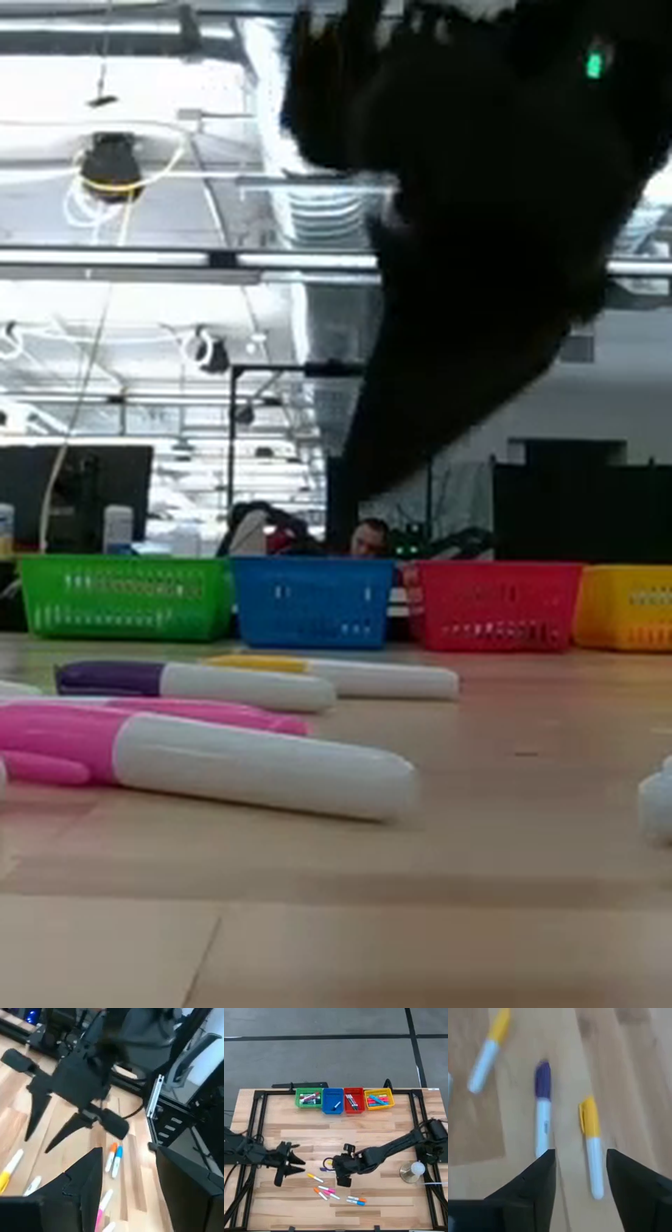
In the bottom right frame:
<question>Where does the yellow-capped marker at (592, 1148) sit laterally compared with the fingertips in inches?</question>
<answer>From here, 0.6 inches right.</answer>
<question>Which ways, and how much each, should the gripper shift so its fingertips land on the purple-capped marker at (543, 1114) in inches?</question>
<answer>Should be 1.1 inches left, 0.0 inches up and 2.7 inches forward.</answer>
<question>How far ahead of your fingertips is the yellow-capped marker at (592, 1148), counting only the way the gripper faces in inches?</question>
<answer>The yellow-capped marker at (592, 1148) is 2.3 inches ahead.</answer>
